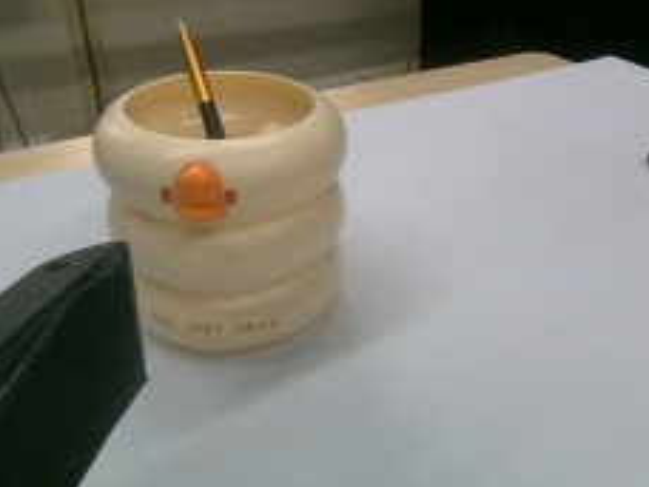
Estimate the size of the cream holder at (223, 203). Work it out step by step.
Actual span ≈ 12.6 cm
Edge pixels: (220, 72), (220, 348)
Apparent span = 348 - 72 = 276 px
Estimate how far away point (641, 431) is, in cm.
24.4
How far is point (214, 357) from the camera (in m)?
0.268
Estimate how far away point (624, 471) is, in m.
0.228
